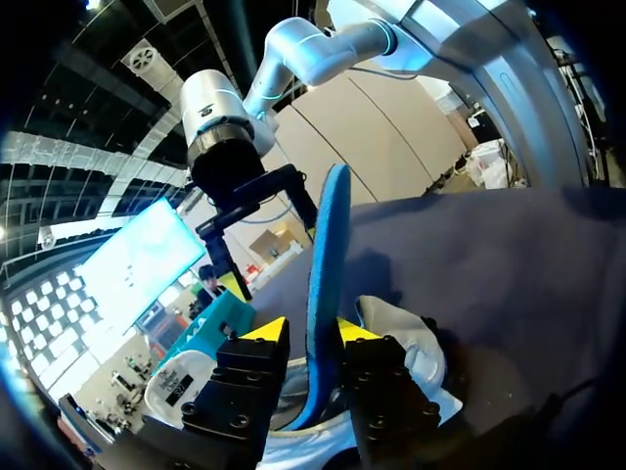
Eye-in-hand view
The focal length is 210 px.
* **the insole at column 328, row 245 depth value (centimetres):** 10
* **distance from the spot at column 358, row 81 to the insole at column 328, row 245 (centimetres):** 270
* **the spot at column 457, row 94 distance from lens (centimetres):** 145
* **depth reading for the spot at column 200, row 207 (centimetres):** 229
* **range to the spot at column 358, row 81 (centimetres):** 192
